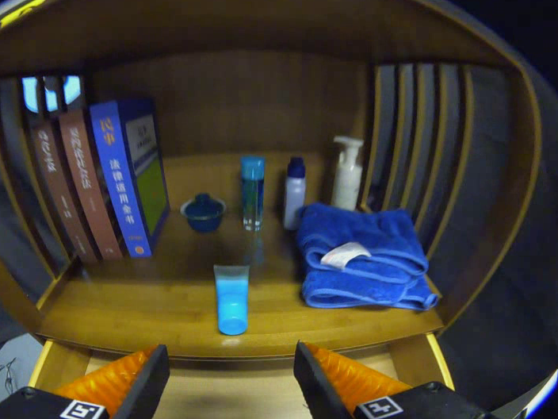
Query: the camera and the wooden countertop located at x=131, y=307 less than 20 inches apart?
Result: yep
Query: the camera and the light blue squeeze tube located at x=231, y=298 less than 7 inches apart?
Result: nope
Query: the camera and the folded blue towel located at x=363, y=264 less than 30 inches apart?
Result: yep
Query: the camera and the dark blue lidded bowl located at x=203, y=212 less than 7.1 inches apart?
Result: nope
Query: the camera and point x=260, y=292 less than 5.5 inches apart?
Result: nope
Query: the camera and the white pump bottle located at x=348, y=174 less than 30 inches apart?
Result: yep
